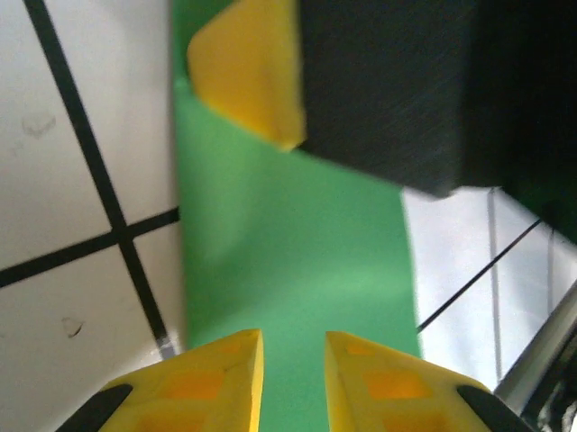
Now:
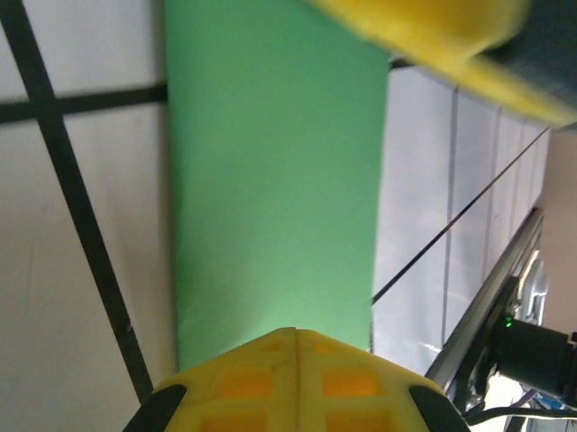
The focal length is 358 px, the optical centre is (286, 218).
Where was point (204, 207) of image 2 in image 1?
[235, 282]
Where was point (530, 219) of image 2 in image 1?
out of view
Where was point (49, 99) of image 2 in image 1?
[124, 227]
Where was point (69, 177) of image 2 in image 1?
[138, 276]
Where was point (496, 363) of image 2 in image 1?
[573, 401]
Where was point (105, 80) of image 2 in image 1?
[159, 207]
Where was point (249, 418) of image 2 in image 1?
on the gripper
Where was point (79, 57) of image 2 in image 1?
[142, 196]
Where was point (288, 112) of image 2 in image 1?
[304, 196]
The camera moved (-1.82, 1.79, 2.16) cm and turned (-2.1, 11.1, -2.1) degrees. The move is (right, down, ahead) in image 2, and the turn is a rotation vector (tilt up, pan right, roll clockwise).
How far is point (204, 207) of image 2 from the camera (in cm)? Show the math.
Same point in image 1: (235, 282)
Lens distortion: small
Corrected for the turn = (235, 282) rotated by (2.1, -11.1, 2.1) degrees = (160, 268)
Parallax in y = 268 - 207 = 61 px
Pixels from centre = 268 - 218 = 50 px
Depth = (focal length * move down - pixels from centre * move ahead) / parallax = (358 * 1.79 - 50 * 2.16) / 61 = (640.82 - 108) / 61 = 532.82 / 61 = 8.7 cm
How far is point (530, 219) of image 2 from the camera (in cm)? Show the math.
Same point in image 1: out of view, so can't triangulate
Depth: about 52.3 cm
